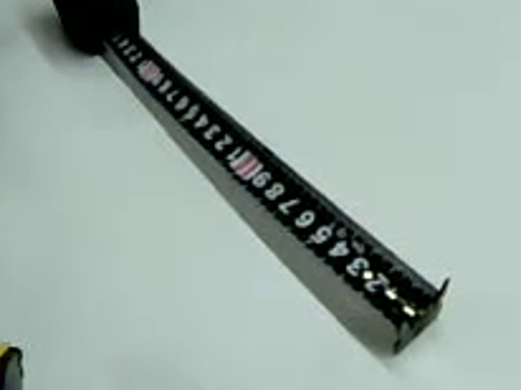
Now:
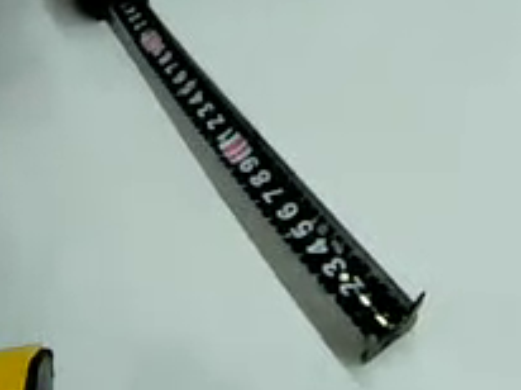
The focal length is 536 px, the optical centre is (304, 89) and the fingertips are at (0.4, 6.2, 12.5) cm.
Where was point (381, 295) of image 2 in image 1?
[406, 287]
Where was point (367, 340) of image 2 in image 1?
[400, 329]
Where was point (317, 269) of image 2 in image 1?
[341, 270]
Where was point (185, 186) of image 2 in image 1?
[195, 204]
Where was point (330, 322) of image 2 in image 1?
[357, 318]
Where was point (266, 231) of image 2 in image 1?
[286, 239]
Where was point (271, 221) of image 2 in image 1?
[291, 230]
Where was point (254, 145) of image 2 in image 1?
[265, 161]
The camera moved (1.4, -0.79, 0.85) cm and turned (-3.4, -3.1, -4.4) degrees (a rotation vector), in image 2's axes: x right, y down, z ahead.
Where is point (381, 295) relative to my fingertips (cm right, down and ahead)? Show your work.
In image 1: (406, 287)
Lens distortion: large, but it mostly cancels out here
With the camera's turn undone = (406, 287) rotated by (3.4, 3.1, 4.4) degrees = (420, 262)
Shift in x = 420 − 381 = 39 px
Pixels from centre = 420 − 304 = 116 px
Depth = (focal length × move right − pixels from centre × move ahead) ÷ shift = (536 × 1.4 − 116 × 0.85) ÷ 39 = (750.4 − 98.6) ÷ 39 = 651.8 ÷ 39 = 16.7 cm
Right of the camera ≈ 2.5 cm
Down from the camera ≈ 6.8 cm
From the fingertips = (right, down, depth) − fingertips = (2.5, 6.8, 16.7) − (0.4, 6.2, 12.5) = (2.1, 0.6, 4.2) cm
Would closing now pinch that exact spot? no
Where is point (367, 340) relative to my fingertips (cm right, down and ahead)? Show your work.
In image 1: (400, 329)
Lens distortion: large, but it mostly cancels out here
With the camera's turn undone = (400, 329) rotated by (3.4, 3.1, 4.4) degrees = (410, 302)
Shift in x = 410 − 367 = 43 px
Pixels from centre = 410 − 304 = 106 px
Depth = (focal length × move right − pixels from centre × move ahead) ÷ shift = (536 × 1.4 − 106 × 0.85) ÷ 43 = (750.4 − 90.1) ÷ 43 = 660.3 ÷ 43 = 15.4 cm
Right of the camera ≈ 2.0 cm
Down from the camera ≈ 7.9 cm
From the fingertips = (right, down, depth) − fingertips = (2.0, 7.9, 15.4) − (0.4, 6.2, 12.5) = (1.6, 1.7, 2.9) cm
Would closing now pinch that exact spot? no
